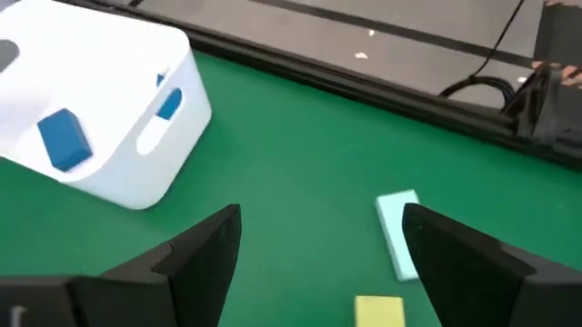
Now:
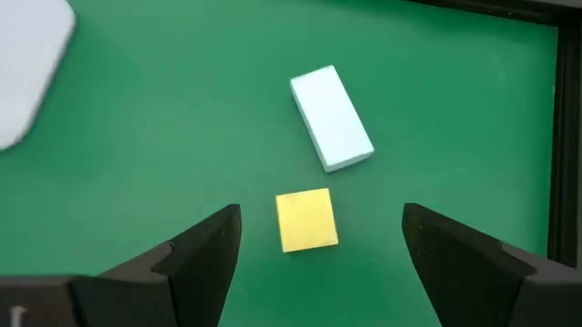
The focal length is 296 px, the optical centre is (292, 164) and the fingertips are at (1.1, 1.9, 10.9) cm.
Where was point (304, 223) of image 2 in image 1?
[378, 323]
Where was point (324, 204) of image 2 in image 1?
[396, 311]
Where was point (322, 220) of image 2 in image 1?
[393, 324]
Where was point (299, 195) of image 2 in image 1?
[375, 298]
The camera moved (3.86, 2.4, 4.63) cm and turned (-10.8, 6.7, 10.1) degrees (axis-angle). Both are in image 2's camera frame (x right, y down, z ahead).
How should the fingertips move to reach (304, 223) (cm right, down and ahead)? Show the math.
In image 1: (378, 323)
Lens distortion: small
Without the rotation = (378, 323) rotated by (10.8, -6.7, -10.1) degrees = (356, 241)
Disparity in x = 356 − 304 = 52 px
Pixels from centre = 356 − 292 = 64 px
Depth = (focal length × move right − pixels from centre × move ahead) / disparity = (296 × 3.86 − 64 × 4.63) / 52 = (1142.56 − 296.32) / 52 = 846.24 / 52 = 16.3 cm
Right of the camera = (x − centre x) × depth / focal length = (304 − 292) × 16.3 / 296 = 0.7 cm
Down from the camera = (y − centre y) × depth / focal length = (223 − 164) × 16.3 / 296 = 3.2 cm
From the fingertips = (right, down, depth) − fingertips = (0.7, 3.2, 16.3) − (1.1, 1.9, 10.9) = (-0.4, 1.3, 5.4) cm
Between the fingers? no
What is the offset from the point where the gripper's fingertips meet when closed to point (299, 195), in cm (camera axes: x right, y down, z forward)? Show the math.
In image 1: (375, 298)
Lens distortion: small
Without the rotation = (375, 298) rotated by (10.8, -6.7, -10.1) degrees = (351, 221)
Disparity in x = 351 − 299 = 52 px
Pixels from centre = 351 − 292 = 59 px
Depth = (focal length × move right − pixels from centre × move ahead) / disparity = (296 × 3.86 − 59 × 4.63) / 52 = (1142.56 − 273.17) / 52 = 869.39 / 52 = 16.7 cm
Right of the camera = (x − centre x) × depth / focal length = (299 − 292) × 16.7 / 296 = 0.4 cm
Down from the camera = (y − centre y) × depth / focal length = (195 − 164) × 16.7 / 296 = 1.7 cm
From the fingertips = (right, down, depth) − fingertips = (0.4, 1.7, 16.7) − (1.1, 1.9, 10.9) = (-0.7, -0.2, 5.8) cm
Between the fingers? no
